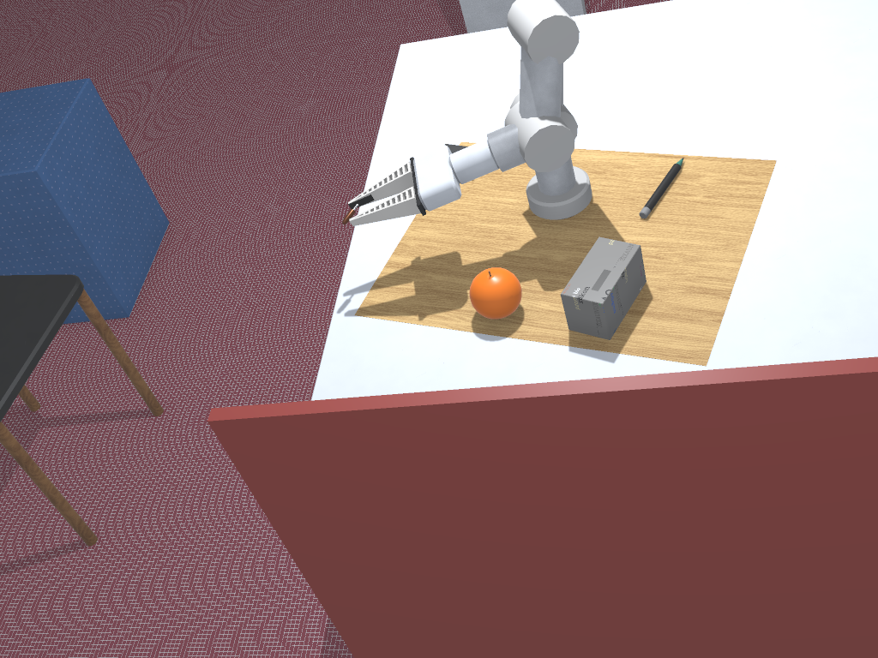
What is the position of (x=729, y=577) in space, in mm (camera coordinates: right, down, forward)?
(375, 321, 1419)

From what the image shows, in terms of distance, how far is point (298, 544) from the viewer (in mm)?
1481

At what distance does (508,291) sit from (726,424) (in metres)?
0.457

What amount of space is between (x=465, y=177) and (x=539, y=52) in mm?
208

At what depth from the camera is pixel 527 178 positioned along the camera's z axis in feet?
6.006

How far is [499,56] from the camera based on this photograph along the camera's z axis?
2.115 metres

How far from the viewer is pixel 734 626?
1507mm

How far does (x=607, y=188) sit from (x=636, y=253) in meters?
0.254

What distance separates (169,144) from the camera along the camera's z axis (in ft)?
11.994

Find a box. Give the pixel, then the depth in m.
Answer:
[604,288], 1.502 m

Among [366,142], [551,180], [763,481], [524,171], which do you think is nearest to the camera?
[763,481]

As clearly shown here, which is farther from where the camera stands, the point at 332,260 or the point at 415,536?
the point at 332,260

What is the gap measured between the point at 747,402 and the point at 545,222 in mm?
644

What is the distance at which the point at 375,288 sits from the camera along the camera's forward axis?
5.685 ft

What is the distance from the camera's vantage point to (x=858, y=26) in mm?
1896

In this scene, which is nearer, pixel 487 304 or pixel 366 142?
pixel 487 304

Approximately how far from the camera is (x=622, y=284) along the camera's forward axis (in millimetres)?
1524

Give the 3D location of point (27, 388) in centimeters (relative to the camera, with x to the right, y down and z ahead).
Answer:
(-106.8, 15.5, 285.2)
